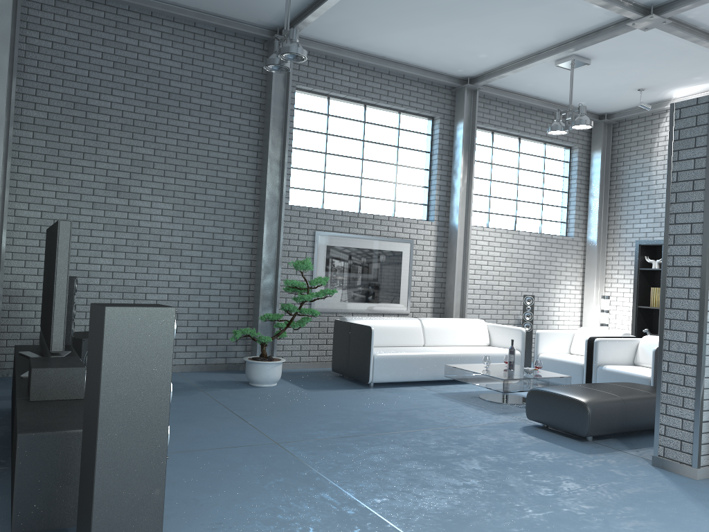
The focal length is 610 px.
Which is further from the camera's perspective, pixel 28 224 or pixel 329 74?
pixel 329 74

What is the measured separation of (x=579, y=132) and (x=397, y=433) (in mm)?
7146

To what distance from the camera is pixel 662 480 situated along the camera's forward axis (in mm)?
3900

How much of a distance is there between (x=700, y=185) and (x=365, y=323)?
13.1ft

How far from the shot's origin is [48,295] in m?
3.85

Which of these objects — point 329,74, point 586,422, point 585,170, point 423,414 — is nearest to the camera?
point 586,422

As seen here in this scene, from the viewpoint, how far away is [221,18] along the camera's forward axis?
6.86 meters

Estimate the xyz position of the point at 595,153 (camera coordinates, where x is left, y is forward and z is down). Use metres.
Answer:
(-3.88, 9.88, -1.81)

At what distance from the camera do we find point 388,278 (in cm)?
821

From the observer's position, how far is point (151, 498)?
2.10 metres

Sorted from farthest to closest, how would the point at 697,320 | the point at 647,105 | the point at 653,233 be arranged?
the point at 653,233 → the point at 647,105 → the point at 697,320

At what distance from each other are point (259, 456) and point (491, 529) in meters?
1.59

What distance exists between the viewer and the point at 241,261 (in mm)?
7231

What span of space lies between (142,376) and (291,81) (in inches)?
224

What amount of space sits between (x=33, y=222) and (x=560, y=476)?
17.6ft

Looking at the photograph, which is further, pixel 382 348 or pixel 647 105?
pixel 647 105

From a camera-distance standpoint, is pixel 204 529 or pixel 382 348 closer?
pixel 204 529

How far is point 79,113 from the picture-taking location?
6362mm

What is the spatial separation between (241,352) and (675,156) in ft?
16.4

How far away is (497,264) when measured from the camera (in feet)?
30.1

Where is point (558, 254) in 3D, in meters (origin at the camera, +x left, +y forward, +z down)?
(-3.25, 9.78, -0.18)

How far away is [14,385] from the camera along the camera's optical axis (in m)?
3.88

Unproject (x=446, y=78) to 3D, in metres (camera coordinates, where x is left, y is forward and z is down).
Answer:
(-1.26, 8.39, -2.56)
